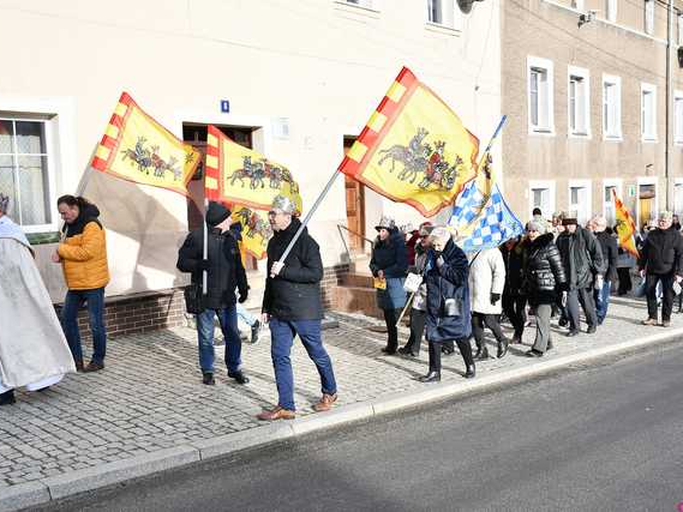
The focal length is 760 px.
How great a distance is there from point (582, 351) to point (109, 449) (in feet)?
21.1

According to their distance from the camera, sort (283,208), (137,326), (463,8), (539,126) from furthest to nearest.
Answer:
1. (539,126)
2. (463,8)
3. (137,326)
4. (283,208)

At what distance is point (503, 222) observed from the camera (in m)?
9.60

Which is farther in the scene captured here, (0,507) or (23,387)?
(23,387)

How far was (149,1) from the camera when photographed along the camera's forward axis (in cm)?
1080

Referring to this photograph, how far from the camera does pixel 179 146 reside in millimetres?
9107

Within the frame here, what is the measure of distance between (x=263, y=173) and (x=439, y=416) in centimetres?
408

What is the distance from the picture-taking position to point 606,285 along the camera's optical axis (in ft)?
40.7

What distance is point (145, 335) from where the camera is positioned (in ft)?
34.7

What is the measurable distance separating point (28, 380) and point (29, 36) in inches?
192

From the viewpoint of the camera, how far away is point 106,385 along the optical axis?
780cm

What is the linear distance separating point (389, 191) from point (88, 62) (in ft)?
16.3

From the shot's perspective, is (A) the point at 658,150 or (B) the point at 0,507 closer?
(B) the point at 0,507

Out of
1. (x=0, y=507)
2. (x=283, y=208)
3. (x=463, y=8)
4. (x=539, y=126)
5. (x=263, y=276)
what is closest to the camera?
(x=0, y=507)

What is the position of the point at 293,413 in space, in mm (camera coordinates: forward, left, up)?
(6685, 422, -1381)

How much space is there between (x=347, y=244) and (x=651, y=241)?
522 cm

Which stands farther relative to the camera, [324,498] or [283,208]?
[283,208]

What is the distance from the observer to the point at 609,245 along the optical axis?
1239 cm

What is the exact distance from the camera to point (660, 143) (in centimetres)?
2603

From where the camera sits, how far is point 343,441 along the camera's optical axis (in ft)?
20.7

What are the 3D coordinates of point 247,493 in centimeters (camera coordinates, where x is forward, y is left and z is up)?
(511, 63, -160)

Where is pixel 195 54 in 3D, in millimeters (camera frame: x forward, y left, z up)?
(11384, 2195, 3022)

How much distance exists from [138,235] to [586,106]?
1519 centimetres
